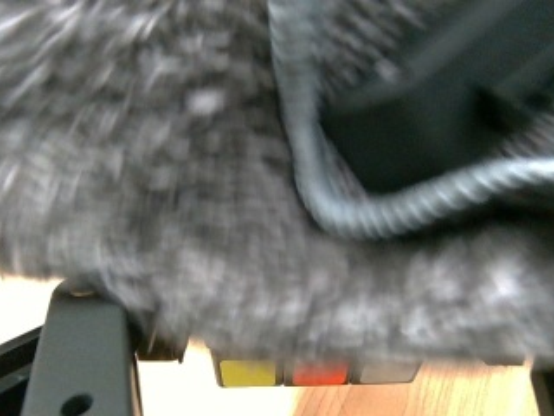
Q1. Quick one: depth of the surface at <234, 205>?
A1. About 7 cm

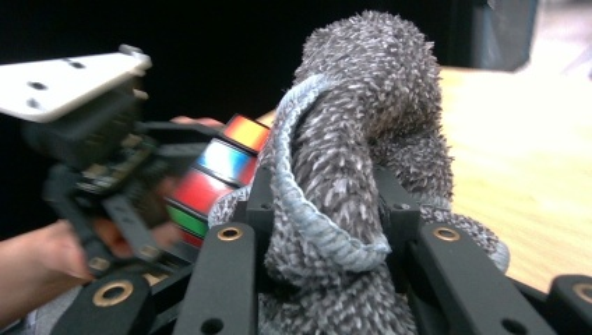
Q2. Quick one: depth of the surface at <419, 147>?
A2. About 11 cm

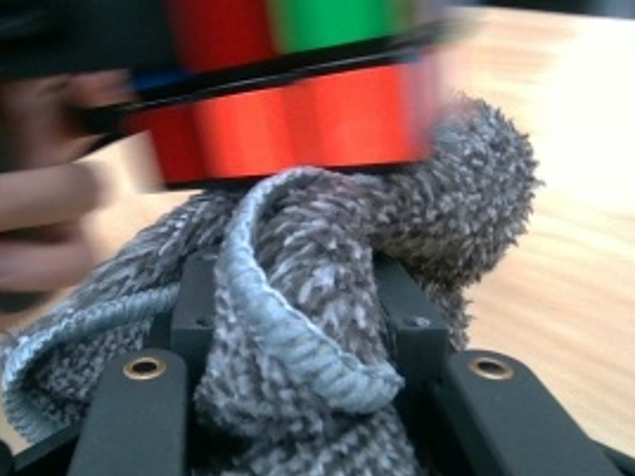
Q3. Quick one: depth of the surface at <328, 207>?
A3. About 8 cm

